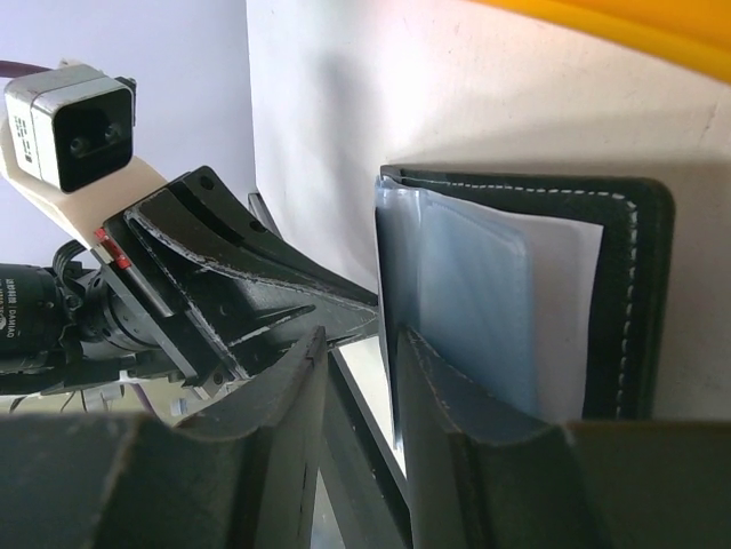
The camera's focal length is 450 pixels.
**Question:** Checking: how far is point (x=706, y=94) from my camera right now (cm)? Tell me briefly.
**Answer:** It's roughly 8 centimetres from the lens.

**Question:** Looking at this photo, is point (x=214, y=55) or point (x=185, y=275) farther from where the picture was taken? Tell me briefly.
**Answer:** point (x=214, y=55)

**Question:** What's the length of the vector from point (x=185, y=275) to point (x=214, y=55) (cm)? Tell me briefly.
**Answer:** ~53 centimetres

**Question:** Give the depth of point (x=556, y=217) relative to the camera. (Unit: cm) Tell me briefly.
**Answer:** 10 centimetres, roughly.

